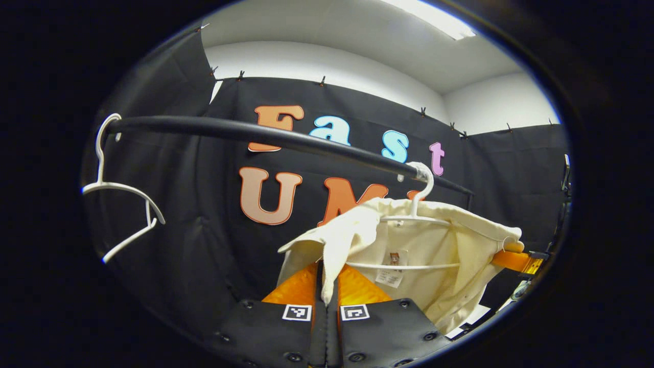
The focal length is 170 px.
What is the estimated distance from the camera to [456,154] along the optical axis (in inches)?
42.79

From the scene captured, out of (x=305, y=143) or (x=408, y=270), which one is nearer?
(x=305, y=143)

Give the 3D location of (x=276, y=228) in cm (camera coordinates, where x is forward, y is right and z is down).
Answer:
(83.9, -27.2, 26.0)

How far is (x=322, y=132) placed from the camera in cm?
89.2

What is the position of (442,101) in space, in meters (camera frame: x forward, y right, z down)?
(1.697, 1.777, -1.464)

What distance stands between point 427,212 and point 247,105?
107.6 cm

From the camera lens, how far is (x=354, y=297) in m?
0.076

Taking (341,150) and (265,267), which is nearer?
(341,150)

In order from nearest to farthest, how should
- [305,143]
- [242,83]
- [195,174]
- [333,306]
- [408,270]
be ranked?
1. [333,306]
2. [305,143]
3. [408,270]
4. [195,174]
5. [242,83]

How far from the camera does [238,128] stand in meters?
0.129

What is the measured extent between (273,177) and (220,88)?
0.860 meters

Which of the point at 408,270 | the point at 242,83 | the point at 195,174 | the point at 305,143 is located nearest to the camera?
the point at 305,143

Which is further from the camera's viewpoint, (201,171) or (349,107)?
(349,107)

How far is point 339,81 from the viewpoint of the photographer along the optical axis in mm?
1023

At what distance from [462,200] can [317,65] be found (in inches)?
68.57

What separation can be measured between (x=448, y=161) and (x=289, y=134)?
1.383m

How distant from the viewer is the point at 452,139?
1090 millimetres

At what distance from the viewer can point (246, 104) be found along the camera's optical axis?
2.661 ft

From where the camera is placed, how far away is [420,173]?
0.225m

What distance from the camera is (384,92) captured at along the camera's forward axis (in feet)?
4.163

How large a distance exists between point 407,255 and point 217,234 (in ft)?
3.344

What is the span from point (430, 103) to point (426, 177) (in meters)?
2.252

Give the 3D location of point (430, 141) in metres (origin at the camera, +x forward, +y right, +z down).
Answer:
(1.020, 0.795, -0.384)
